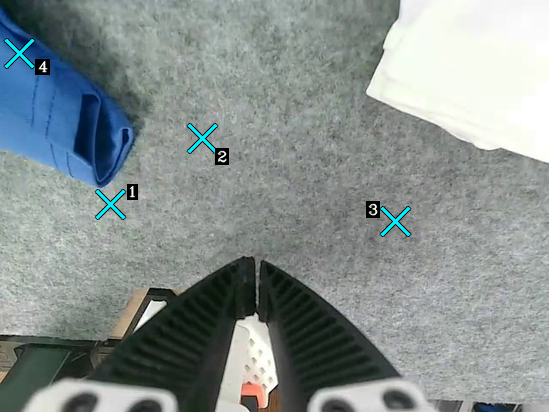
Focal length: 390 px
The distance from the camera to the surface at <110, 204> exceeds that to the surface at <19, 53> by 6.4cm.
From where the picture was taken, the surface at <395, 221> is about 20.8cm away.
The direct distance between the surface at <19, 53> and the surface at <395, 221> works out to 18.6cm.
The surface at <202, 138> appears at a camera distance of 19.0cm.
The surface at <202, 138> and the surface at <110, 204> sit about 6.8cm from each other.
